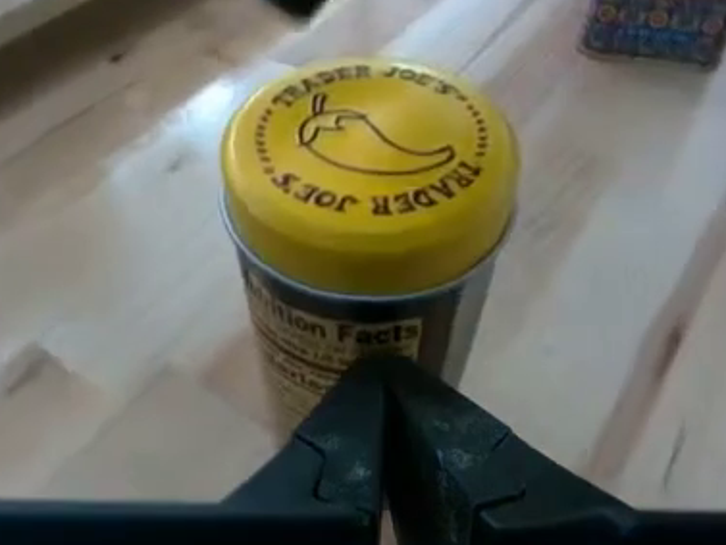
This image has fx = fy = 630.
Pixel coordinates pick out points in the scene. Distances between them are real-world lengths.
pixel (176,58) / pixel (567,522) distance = 0.325 m.
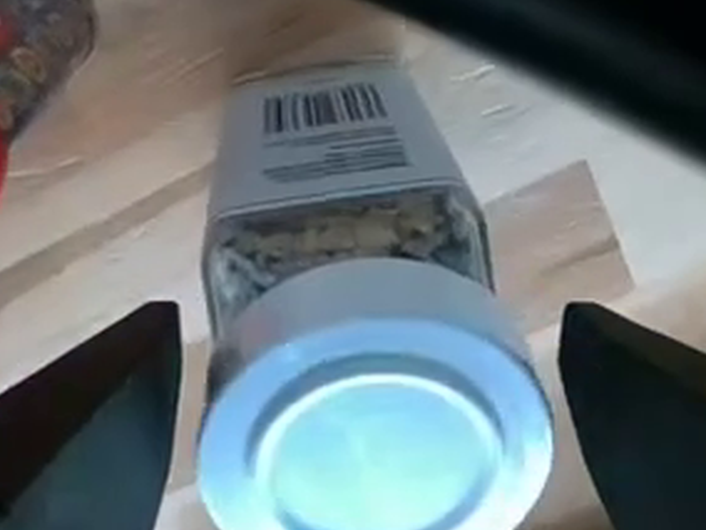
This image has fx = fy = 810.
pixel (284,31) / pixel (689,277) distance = 0.128 m.
